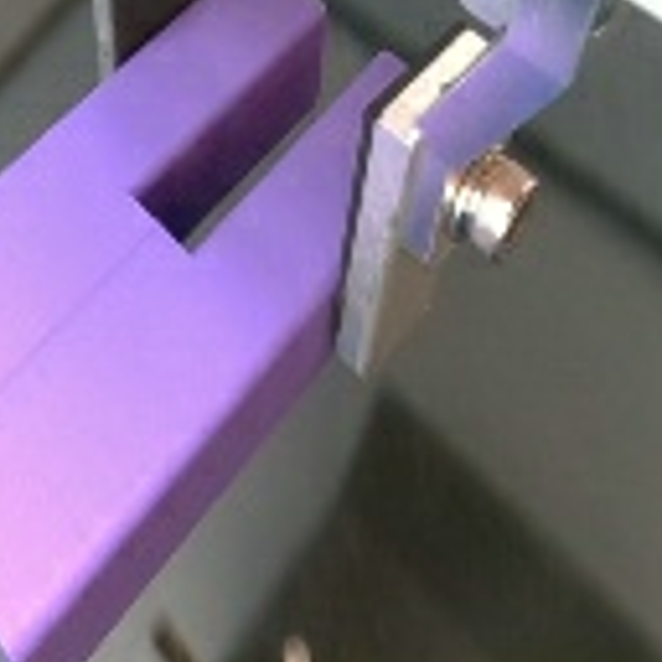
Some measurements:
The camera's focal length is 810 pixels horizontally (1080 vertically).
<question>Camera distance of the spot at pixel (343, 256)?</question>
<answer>138 millimetres</answer>
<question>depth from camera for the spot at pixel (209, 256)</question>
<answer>137 millimetres</answer>
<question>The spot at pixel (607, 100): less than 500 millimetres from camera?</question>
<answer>Yes</answer>
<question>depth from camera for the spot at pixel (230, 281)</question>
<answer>136 millimetres</answer>
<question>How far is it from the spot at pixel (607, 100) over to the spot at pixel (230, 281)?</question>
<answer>256 millimetres</answer>
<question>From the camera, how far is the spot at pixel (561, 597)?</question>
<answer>269 millimetres</answer>
